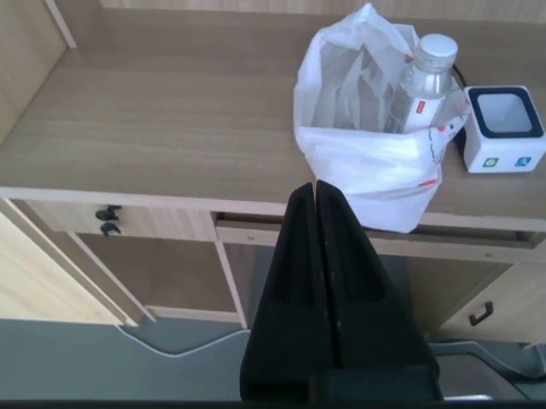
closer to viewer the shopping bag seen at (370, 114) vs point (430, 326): shopping bag seen at (370, 114)
